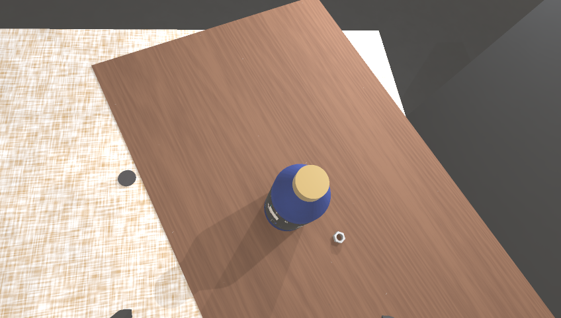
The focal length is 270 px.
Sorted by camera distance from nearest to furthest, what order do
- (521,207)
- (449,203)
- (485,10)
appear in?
1. (449,203)
2. (521,207)
3. (485,10)

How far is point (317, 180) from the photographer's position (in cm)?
23.5

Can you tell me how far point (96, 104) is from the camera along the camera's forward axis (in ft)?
1.211

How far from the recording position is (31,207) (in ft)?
1.037

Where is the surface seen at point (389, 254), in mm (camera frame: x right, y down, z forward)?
(143, 124, 357)

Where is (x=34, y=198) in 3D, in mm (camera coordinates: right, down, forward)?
(-287, 46, 320)

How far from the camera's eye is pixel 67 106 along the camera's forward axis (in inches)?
14.26

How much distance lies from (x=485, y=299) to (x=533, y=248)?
11.93 inches

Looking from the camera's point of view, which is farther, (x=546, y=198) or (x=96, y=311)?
(x=546, y=198)

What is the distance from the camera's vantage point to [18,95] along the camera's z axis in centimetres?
35.8

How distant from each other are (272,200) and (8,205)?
1.004 ft

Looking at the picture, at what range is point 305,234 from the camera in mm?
350

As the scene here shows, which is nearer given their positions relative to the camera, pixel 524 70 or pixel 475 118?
pixel 524 70

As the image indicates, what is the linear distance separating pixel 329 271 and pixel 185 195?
20.3 centimetres

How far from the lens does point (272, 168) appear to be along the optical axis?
373 mm

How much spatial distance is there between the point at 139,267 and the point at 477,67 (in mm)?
770

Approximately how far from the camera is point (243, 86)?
41.0cm

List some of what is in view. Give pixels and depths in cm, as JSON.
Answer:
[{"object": "coin", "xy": [126, 177], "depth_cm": 34.1}, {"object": "nut", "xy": [335, 237], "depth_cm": 34.7}, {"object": "bottle", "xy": [298, 197], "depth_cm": 24.4}]
